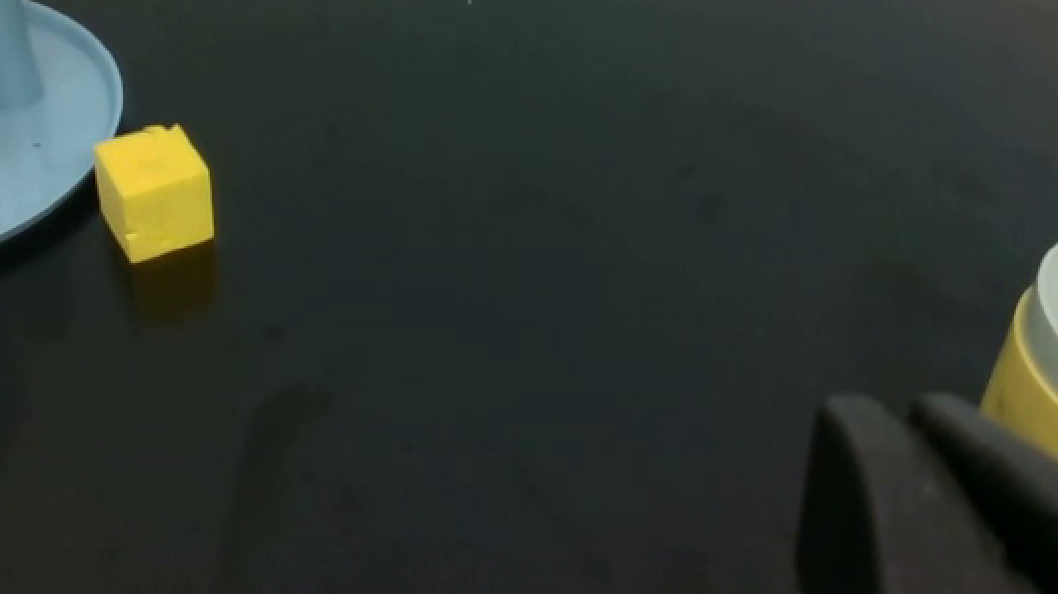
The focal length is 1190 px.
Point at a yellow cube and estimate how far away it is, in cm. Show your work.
Position in the image: (153, 189)
Edges: (135, 131), (175, 251)
Apparent span = sqrt((175 - 135)^2 + (251 - 131)^2) = 126 px
Actual span ≈ 4.8 cm
Depth = focal length * actual span / apparent span = 1190 * 4.8 / 126 = 45.3 cm
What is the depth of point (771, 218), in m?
0.490
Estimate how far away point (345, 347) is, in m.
0.423
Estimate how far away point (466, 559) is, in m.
0.365
